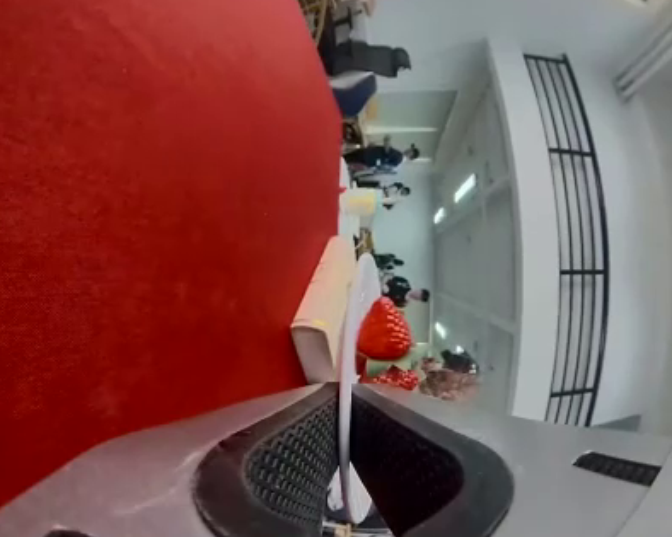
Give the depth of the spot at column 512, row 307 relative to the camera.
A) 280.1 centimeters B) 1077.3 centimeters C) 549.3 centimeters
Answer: A
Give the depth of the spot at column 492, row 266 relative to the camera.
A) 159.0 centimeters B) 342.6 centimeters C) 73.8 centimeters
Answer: B
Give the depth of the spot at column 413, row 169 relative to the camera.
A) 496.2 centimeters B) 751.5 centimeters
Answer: A
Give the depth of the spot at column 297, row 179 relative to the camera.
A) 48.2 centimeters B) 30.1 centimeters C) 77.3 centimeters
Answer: B
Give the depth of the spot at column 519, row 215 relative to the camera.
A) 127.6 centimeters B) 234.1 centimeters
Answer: B
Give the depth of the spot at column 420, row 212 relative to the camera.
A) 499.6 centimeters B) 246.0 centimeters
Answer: A
